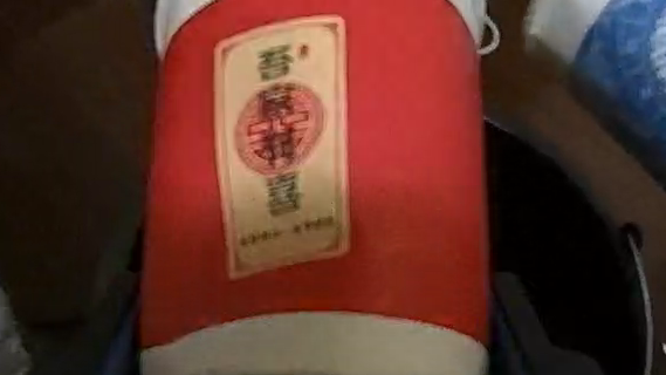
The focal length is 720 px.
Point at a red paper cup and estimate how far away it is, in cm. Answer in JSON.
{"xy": [315, 232], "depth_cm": 9.1}
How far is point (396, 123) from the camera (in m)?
0.101
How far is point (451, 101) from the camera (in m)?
0.108
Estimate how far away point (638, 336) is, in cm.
28.0
